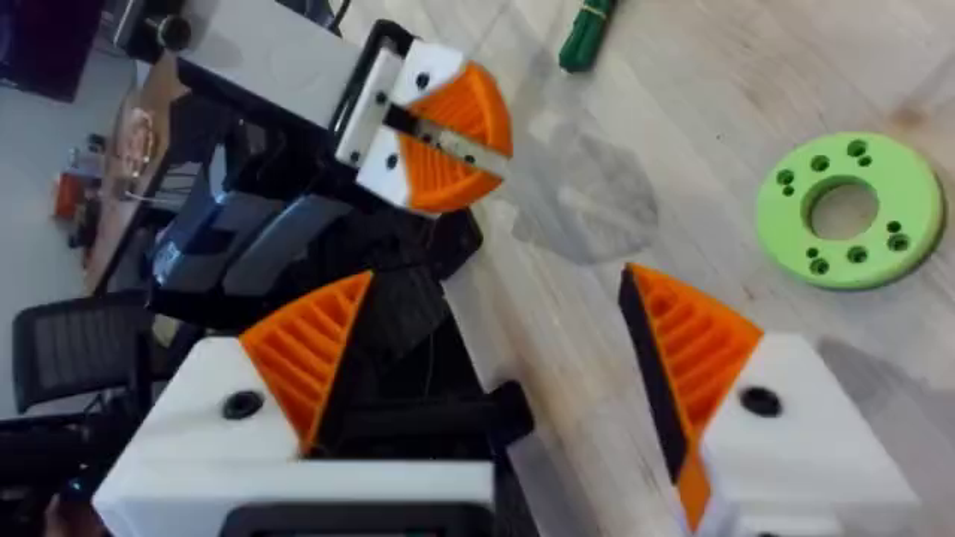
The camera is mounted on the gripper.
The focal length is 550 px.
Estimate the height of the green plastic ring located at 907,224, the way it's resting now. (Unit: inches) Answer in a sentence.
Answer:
Its top is 0.8 in up.
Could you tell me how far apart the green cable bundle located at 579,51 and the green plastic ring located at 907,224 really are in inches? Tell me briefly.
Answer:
Roughly 10.6 in in a straight line.
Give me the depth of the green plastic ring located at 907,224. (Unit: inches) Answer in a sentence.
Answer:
That's 11.2 in.
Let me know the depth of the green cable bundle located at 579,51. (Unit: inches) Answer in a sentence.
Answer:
The green cable bundle located at 579,51 sits about 17.8 in away.
